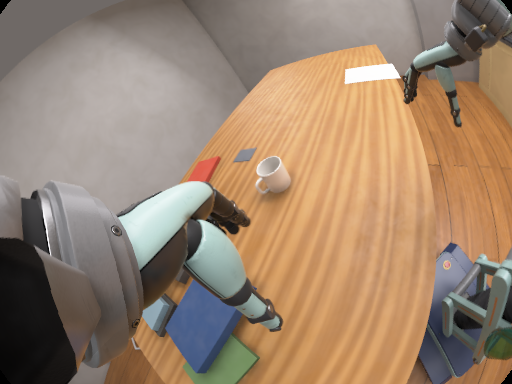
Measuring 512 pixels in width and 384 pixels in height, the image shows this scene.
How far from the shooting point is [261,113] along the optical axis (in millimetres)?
1156

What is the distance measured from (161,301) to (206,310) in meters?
0.224

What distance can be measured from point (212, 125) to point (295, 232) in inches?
103.80

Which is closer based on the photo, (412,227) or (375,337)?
(375,337)

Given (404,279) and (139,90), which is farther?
(139,90)

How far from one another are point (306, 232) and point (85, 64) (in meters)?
2.683

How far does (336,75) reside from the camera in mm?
1024

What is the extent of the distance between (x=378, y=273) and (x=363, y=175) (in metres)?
0.297

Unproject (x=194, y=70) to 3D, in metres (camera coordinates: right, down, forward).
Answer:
(-0.950, -1.878, 2.374)

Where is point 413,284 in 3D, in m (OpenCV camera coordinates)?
(0.340, 0.199, 0.268)

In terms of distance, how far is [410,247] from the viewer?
1.046 ft

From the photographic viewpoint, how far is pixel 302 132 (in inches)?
31.40

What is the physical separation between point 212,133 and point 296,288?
2726 millimetres

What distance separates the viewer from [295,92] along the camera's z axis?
3.695ft

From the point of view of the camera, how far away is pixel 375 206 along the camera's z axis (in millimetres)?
431

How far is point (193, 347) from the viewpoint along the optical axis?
14.38 inches

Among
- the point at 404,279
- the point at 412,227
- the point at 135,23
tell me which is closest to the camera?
the point at 404,279

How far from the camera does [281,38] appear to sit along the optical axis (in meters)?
2.206

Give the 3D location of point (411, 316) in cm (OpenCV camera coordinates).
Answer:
(32.1, 25.7, 23.0)

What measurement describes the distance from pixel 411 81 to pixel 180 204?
0.388 m

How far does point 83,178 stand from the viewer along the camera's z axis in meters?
1.371

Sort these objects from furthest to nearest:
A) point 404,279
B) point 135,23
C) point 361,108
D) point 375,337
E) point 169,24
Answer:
1. point 169,24
2. point 135,23
3. point 361,108
4. point 404,279
5. point 375,337

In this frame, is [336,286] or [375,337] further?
[336,286]
